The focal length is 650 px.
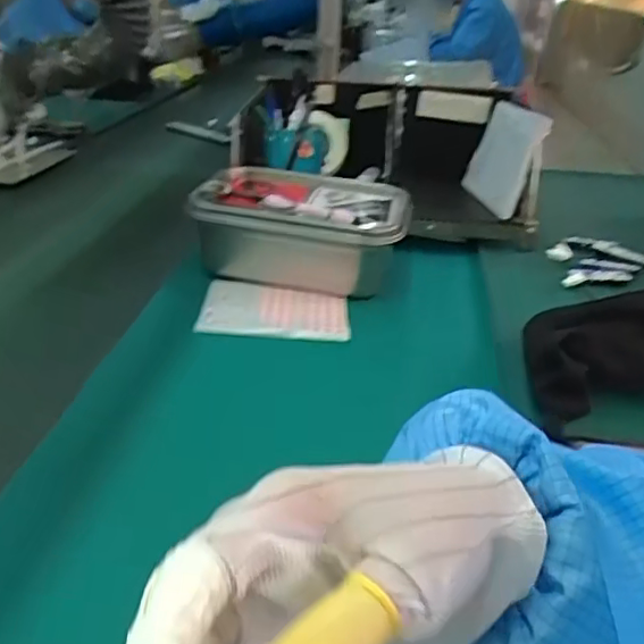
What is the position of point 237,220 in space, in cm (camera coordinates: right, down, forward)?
(-9.1, -11.0, 70.9)

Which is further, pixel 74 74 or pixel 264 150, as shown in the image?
pixel 74 74

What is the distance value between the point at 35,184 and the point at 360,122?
584mm

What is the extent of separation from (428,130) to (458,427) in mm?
868

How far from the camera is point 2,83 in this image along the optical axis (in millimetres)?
1065

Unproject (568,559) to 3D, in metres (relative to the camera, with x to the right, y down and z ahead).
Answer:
(0.083, 0.080, 0.222)

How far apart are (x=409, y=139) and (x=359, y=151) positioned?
9.4 cm

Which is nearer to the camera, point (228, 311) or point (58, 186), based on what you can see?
point (228, 311)

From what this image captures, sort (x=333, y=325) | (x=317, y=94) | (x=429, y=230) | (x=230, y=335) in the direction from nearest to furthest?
(x=230, y=335) < (x=333, y=325) < (x=429, y=230) < (x=317, y=94)

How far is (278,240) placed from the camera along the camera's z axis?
711 millimetres

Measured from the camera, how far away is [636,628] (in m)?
0.28

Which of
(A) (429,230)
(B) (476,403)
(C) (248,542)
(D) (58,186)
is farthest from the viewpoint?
(D) (58,186)

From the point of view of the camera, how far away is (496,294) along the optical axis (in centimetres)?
75.6

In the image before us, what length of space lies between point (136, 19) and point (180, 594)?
117.7 cm

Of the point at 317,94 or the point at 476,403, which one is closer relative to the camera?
the point at 476,403

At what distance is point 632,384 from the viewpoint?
0.55m

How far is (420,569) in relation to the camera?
175 mm

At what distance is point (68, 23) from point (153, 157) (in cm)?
153.5

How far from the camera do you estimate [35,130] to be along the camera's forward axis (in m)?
1.37

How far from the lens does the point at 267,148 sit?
0.89 m

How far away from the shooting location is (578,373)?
1.752ft

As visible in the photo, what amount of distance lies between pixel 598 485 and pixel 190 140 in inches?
50.67

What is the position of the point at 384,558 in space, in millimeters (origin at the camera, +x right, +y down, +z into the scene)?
(17, 64, 178)
